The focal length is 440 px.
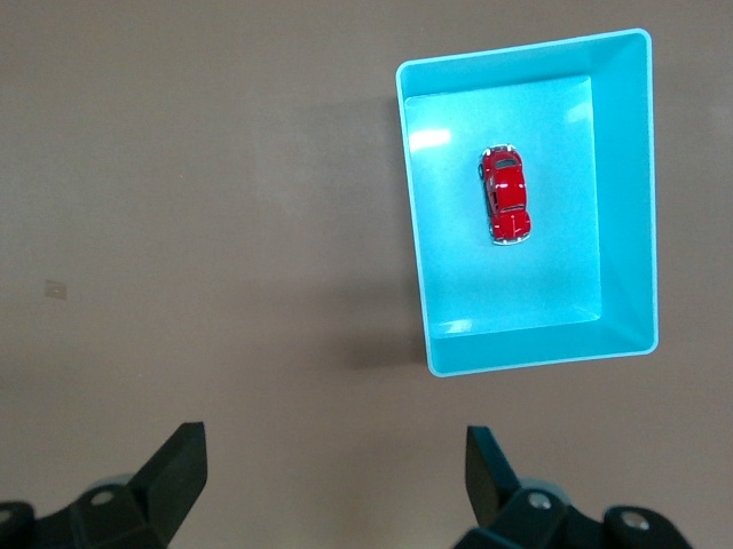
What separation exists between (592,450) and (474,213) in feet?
1.162

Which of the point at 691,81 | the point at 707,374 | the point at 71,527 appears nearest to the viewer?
the point at 71,527

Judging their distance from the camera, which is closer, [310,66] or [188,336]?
[310,66]

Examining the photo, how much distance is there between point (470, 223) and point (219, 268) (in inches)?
12.51

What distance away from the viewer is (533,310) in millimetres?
557

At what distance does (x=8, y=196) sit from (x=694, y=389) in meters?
0.907

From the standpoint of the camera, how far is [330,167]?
0.535 m

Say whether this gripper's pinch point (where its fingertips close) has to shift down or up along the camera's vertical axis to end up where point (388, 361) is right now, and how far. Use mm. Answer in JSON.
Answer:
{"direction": "down", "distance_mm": 51}

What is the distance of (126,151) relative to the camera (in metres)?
0.538

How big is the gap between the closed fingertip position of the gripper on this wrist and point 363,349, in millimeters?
409

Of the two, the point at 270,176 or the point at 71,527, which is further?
the point at 270,176

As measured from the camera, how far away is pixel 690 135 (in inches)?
20.34

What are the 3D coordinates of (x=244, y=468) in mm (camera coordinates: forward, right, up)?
(604, -171, -263)

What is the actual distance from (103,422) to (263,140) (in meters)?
0.439

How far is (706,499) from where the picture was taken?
591 millimetres

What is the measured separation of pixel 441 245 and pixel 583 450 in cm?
33.5

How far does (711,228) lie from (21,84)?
0.852 m

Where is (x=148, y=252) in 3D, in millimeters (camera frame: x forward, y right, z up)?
(558, -280, 31)

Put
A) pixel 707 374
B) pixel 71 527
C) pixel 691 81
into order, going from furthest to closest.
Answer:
pixel 707 374
pixel 691 81
pixel 71 527

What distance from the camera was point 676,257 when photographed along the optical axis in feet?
1.774

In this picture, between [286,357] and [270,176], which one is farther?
[286,357]

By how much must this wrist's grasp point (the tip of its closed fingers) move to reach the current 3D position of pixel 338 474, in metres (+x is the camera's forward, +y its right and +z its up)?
(0.437, -0.031, -0.210)

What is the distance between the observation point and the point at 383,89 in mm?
519

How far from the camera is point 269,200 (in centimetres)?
54.3

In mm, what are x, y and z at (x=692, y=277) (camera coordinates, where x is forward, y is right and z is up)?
(543, 400, -1)

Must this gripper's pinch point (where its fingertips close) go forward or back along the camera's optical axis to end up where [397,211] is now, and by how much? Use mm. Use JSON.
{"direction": "forward", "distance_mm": 378}

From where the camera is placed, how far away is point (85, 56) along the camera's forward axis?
521mm
